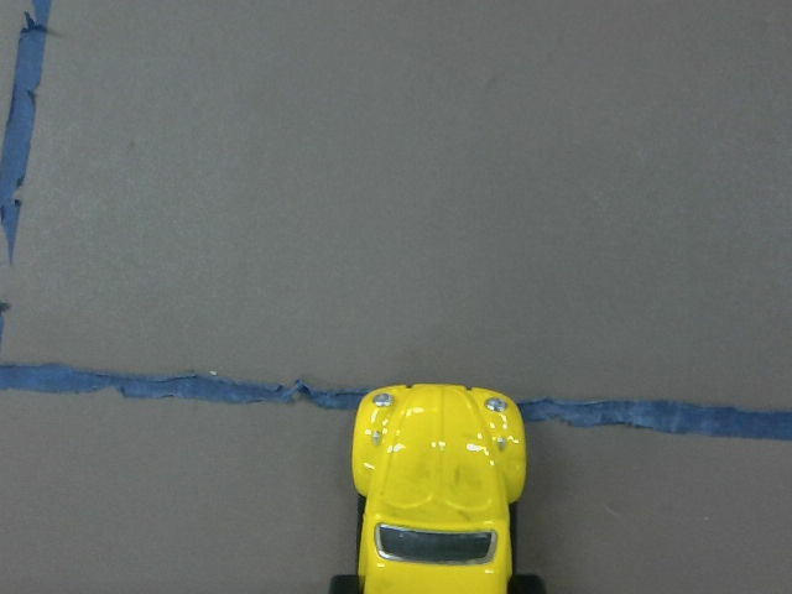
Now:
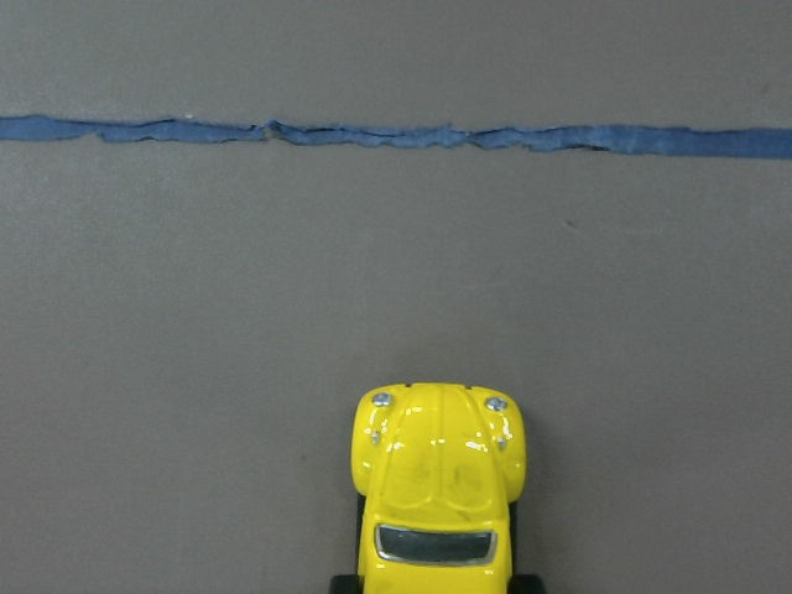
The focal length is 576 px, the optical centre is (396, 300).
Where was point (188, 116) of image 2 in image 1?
[212, 373]
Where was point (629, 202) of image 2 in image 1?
[674, 487]
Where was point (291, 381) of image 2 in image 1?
out of view
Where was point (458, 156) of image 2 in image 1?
hidden
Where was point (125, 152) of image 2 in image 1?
[146, 410]
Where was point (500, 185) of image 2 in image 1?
[538, 462]
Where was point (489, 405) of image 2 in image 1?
moved
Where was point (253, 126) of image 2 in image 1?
[279, 387]
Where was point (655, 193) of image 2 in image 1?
[701, 478]
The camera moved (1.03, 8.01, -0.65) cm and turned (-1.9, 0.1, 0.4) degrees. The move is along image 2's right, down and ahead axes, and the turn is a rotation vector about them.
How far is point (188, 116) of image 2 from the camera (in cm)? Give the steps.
Same point in image 1: (212, 373)
Lens distortion: small
Without the rotation = (212, 373) rotated by (1.9, -0.1, -0.4) degrees = (212, 355)
Disparity in y = 355 - 116 = 239 px
Pixels from centre = 355 - 300 = 55 px
Depth = (focal length * move down - pixels from centre * move ahead) / disparity = (576 * 8.01 - 55 * (-0.65)) / 239 = (4613.76 - (-35.75)) / 239 = 4649.51 / 239 = 19.5 cm
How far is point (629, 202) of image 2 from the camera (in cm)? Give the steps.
Same point in image 1: (674, 487)
Lens distortion: small
Without the rotation = (674, 487) rotated by (1.9, -0.1, -0.4) degrees = (671, 464)
Disparity in y = 464 - 202 = 262 px
Pixels from centre = 464 - 300 = 164 px
Depth = (focal length * move down - pixels from centre * move ahead) / disparity = (576 * 8.01 - 164 * (-0.65)) / 262 = (4613.76 - (-106.6)) / 262 = 4720.36 / 262 = 18.0 cm
